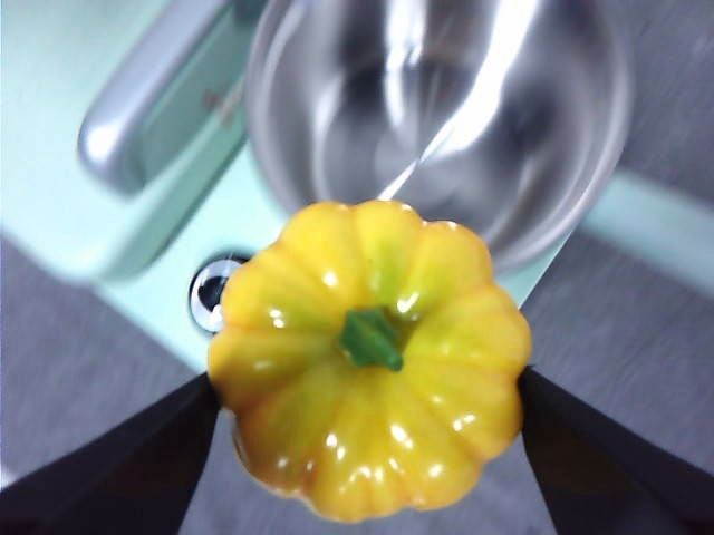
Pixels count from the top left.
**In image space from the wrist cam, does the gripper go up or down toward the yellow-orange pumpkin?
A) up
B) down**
A

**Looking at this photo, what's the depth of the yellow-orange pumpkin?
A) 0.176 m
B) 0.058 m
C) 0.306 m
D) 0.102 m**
D

